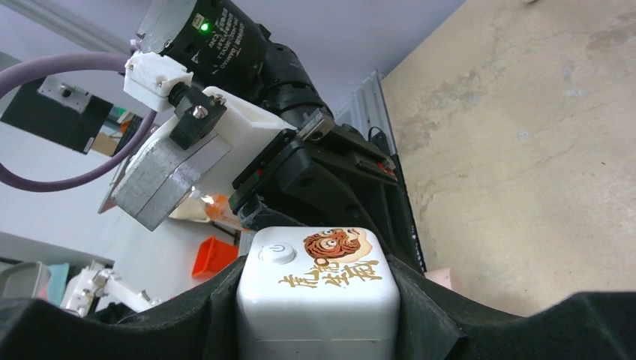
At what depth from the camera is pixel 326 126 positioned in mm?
177

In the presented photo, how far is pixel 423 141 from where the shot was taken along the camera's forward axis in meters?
0.538

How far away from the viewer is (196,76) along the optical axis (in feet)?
0.623

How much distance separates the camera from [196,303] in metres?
0.072

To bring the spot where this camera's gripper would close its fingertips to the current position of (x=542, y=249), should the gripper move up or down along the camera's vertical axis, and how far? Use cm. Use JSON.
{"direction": "down", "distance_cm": 4.2}

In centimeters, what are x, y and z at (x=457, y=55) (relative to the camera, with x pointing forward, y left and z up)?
(55.2, -22.7, 21.9)

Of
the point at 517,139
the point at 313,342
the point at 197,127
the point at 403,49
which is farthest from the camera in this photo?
the point at 403,49

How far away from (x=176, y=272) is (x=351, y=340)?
2422mm

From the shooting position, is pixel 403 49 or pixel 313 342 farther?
pixel 403 49

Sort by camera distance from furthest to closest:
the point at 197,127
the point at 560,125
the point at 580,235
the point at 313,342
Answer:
1. the point at 560,125
2. the point at 580,235
3. the point at 197,127
4. the point at 313,342

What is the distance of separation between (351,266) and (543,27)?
19.97 inches

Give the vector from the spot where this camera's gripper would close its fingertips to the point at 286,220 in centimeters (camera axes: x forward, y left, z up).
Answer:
(2.8, 1.8, 0.6)

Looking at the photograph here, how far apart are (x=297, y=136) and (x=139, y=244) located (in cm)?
235.9

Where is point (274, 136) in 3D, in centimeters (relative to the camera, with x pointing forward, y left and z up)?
(17.8, 2.7, 2.6)

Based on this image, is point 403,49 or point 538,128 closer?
point 538,128

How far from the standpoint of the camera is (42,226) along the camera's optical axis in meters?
1.915

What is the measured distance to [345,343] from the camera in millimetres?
87

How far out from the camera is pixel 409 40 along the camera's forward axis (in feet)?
2.202

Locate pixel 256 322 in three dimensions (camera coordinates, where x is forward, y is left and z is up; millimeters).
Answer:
(85, 18, -36)

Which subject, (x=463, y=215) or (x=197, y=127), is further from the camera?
(x=463, y=215)

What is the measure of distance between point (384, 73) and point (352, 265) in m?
0.704

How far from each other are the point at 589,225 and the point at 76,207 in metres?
2.516

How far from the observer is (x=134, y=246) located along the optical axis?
6.996ft

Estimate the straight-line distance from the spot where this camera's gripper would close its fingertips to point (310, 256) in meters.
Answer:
0.047

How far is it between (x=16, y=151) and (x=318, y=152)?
7.825 ft

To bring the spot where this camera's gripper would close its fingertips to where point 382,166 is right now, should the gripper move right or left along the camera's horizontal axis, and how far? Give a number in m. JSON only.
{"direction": "right", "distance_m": 0.042}

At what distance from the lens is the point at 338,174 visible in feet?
0.604
